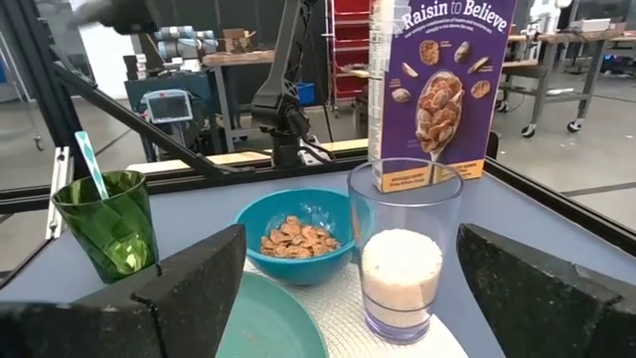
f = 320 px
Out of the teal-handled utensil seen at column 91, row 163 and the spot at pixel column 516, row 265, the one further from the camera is the teal-handled utensil seen at column 91, row 163.
